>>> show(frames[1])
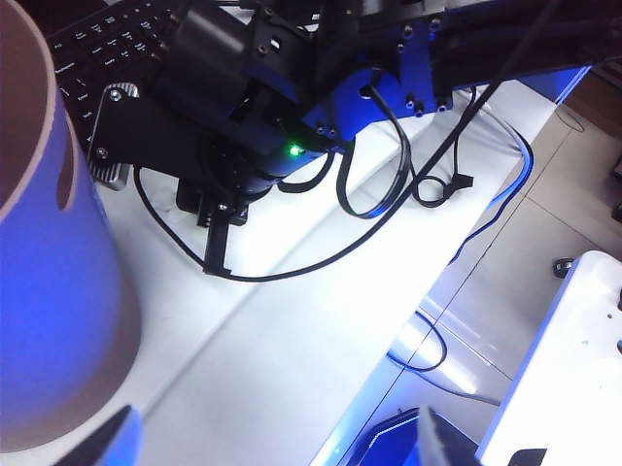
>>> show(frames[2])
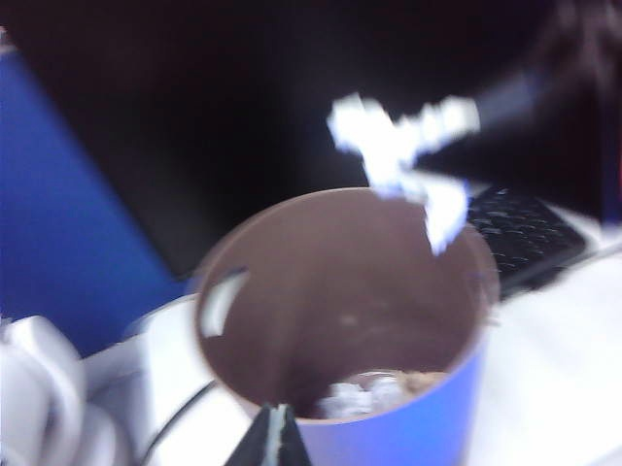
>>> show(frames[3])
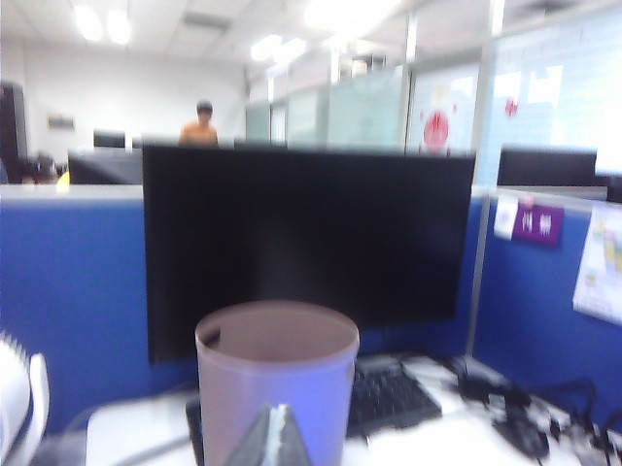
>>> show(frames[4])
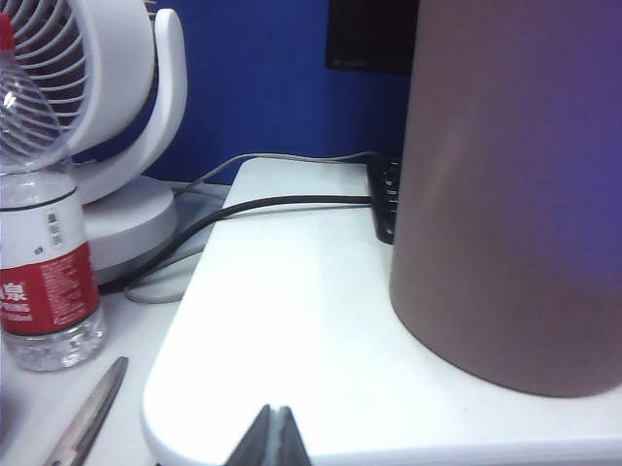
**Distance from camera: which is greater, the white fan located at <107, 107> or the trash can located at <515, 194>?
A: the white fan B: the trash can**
A

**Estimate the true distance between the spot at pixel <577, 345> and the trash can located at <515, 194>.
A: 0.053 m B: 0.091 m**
B

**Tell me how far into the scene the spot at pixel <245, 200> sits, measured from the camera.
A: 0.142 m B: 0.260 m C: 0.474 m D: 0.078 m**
C

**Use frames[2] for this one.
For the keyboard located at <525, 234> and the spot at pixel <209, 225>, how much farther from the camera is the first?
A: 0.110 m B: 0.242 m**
A

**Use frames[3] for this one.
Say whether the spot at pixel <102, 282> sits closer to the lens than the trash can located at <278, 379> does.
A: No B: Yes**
A

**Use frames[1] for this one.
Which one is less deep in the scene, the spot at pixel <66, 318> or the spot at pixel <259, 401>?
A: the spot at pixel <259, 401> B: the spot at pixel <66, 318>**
B

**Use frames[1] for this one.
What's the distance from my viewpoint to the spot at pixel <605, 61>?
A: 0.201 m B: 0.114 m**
A

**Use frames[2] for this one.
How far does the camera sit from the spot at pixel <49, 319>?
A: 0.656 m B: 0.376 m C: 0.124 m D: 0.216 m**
A

